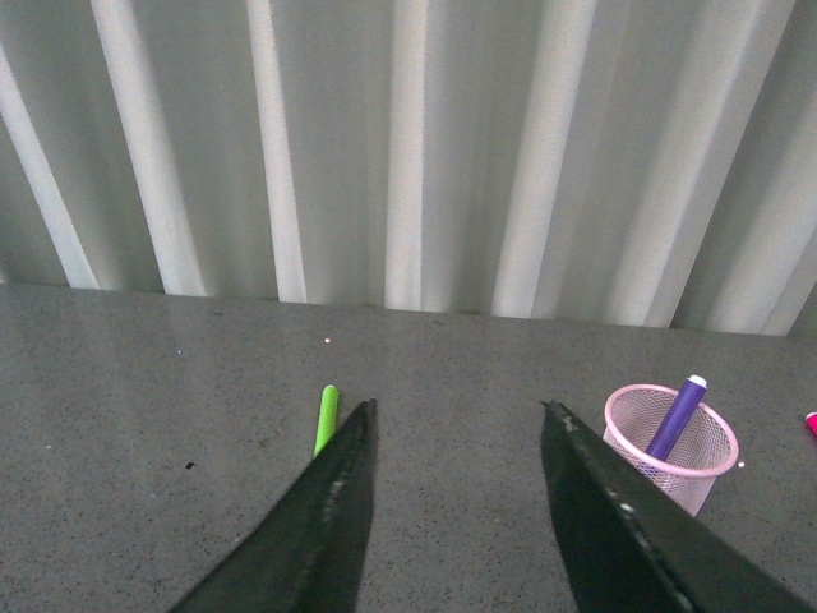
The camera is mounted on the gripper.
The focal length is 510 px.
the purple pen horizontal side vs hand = right
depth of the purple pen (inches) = 14.8
